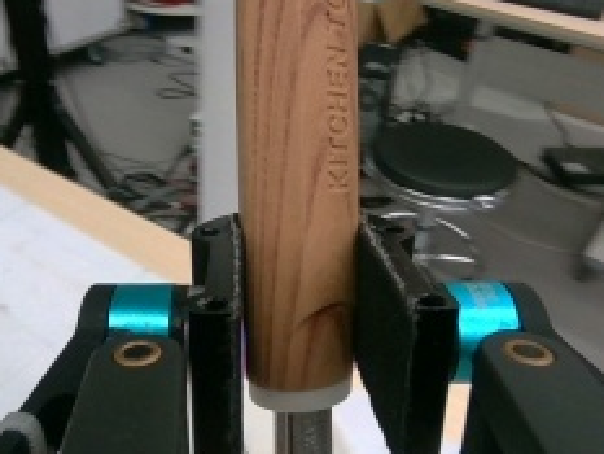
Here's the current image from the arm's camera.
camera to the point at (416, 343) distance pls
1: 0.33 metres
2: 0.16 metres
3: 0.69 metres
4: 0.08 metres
4: 0.08 metres
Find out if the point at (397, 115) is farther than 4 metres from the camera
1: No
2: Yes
1: No
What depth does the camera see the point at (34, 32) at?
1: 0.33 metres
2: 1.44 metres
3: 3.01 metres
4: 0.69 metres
2: 1.44 metres
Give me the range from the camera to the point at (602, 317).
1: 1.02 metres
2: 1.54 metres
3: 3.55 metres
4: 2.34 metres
2: 1.54 metres
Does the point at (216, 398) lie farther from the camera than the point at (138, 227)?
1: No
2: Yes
1: No
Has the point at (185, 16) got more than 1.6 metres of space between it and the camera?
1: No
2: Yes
2: Yes
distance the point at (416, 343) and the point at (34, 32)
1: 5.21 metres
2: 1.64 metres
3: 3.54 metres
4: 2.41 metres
2: 1.64 metres
